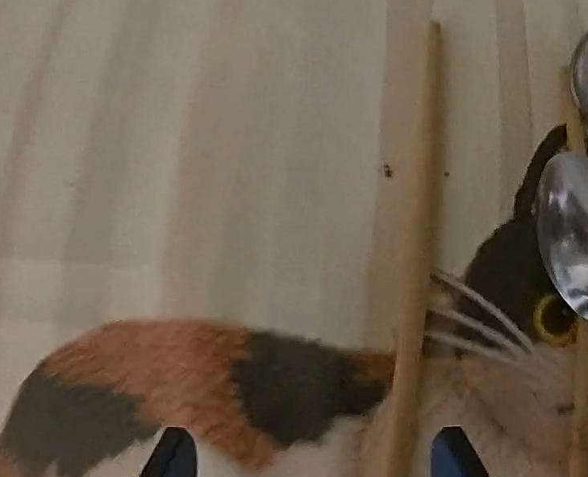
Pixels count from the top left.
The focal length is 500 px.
farther target (point (258,199), point (16,22)):
point (16,22)
point (241,55) z-depth:
147mm
point (95,143) z-depth:
149mm
sensor-to-point (224,353) distance:
130mm
point (534,335) range from camera:
119mm
point (472,109) distance from lens:
134mm
point (16,22)–point (224,353) distance:
162mm
3D dist point (95,143) to point (534,335):
144mm
